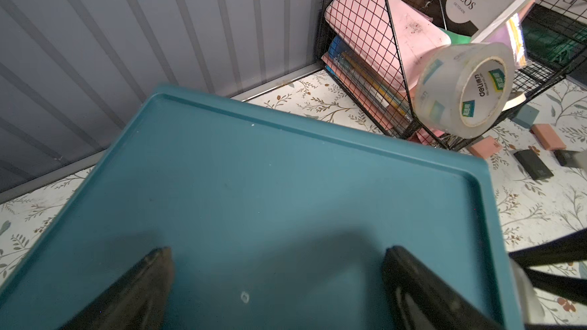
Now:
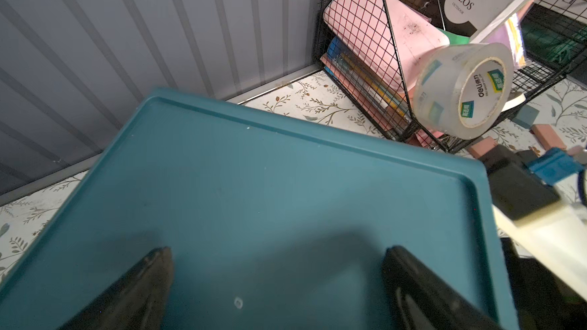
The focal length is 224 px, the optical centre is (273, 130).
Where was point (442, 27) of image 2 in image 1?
[444, 27]
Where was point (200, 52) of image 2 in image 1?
[202, 50]
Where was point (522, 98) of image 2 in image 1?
[522, 98]
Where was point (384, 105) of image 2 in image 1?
[385, 104]
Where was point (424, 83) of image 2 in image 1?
[425, 82]
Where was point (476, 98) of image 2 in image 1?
[477, 97]
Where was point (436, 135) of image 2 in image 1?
[437, 134]
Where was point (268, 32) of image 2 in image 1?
[270, 31]
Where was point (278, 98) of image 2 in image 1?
[279, 97]
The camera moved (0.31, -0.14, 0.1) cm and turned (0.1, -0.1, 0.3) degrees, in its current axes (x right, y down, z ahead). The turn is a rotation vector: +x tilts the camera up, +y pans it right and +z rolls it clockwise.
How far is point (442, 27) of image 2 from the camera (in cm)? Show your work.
Same point in image 1: (444, 27)
Lens distortion: small, but non-square pixels can throw off triangulation
Depth by eye ≈ 31.7 cm
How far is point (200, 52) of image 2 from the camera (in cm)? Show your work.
Same point in image 1: (202, 50)
Lens distortion: small
Corrected for the turn = (202, 50) rotated by (-0.1, 0.1, -0.3) degrees = (202, 51)
Shift in x = 202 - 200 = 2 px, too small to triangulate
Depth by eye ≈ 37.3 cm
